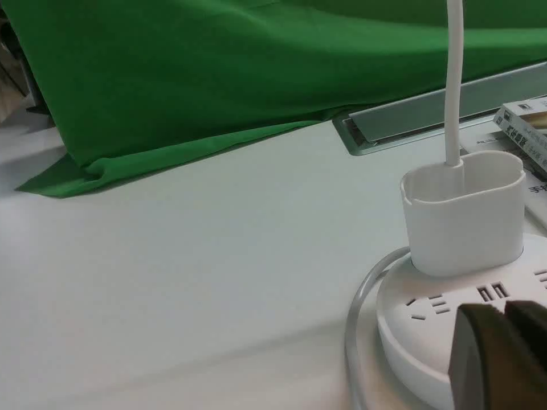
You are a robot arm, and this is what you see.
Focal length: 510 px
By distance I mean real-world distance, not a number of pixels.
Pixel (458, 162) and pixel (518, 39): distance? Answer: 0.404 m
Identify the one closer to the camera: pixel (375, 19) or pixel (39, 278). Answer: pixel (39, 278)
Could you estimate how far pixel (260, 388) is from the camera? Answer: 0.322 m
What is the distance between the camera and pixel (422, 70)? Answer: 0.621 m
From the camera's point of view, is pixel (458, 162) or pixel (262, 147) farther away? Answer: pixel (262, 147)
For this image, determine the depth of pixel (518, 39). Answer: 0.612 m
